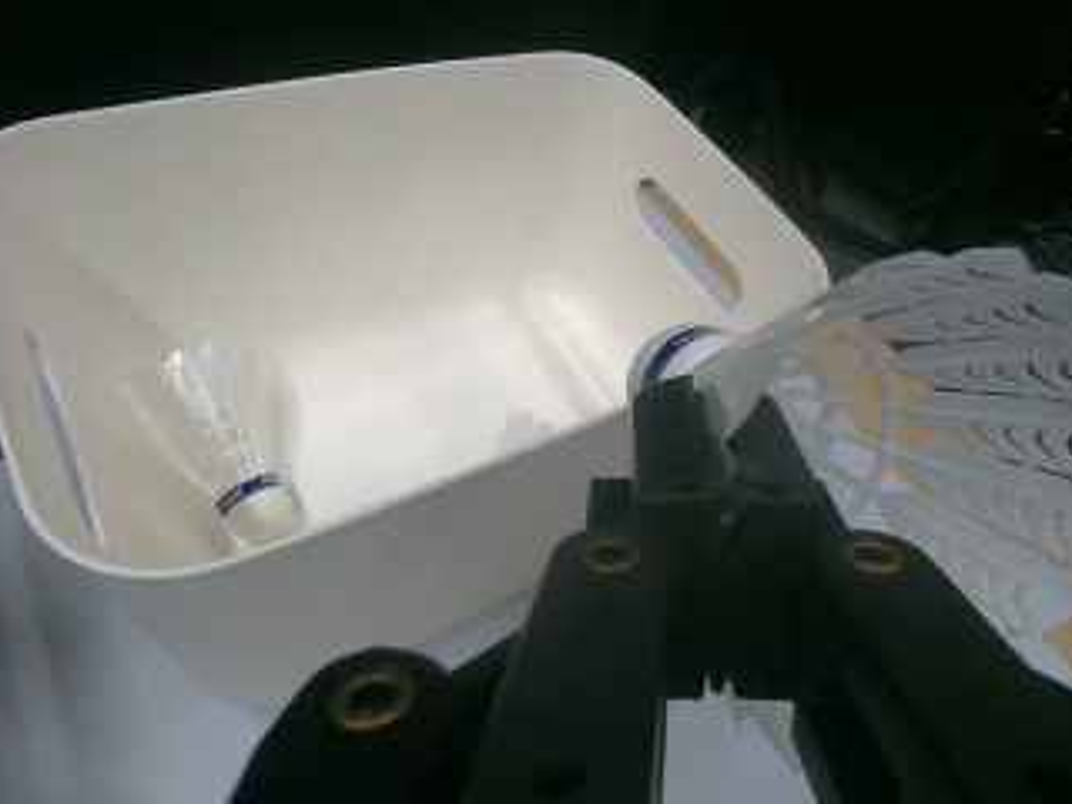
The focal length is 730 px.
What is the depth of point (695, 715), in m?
0.312
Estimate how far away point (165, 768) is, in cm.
26.1
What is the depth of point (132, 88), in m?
1.081
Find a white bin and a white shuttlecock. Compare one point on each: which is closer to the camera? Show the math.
White bin: at (376, 222), depth ≈ 34.4 cm
White shuttlecock: at (199, 407), depth ≈ 29.4 cm
Comparison: 29.4 < 34.4
Closer to the camera: white shuttlecock
